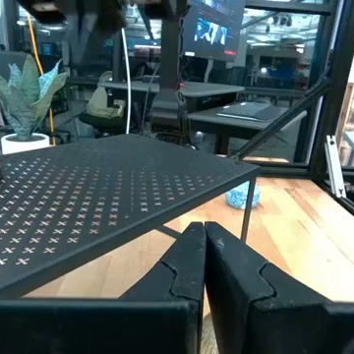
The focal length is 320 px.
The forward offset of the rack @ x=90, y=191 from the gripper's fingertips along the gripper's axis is 6.2 inches.
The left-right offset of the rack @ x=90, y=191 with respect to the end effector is 3.2 inches left.
